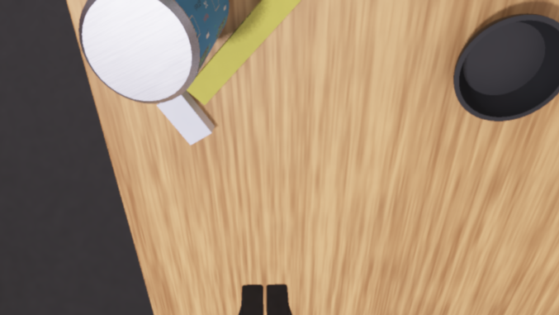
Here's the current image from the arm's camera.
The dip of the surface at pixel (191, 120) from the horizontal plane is 0°.
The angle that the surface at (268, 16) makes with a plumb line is 90°.
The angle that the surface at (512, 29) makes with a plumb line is 90°.
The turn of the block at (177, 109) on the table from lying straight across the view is 57°.
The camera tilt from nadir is 33°.
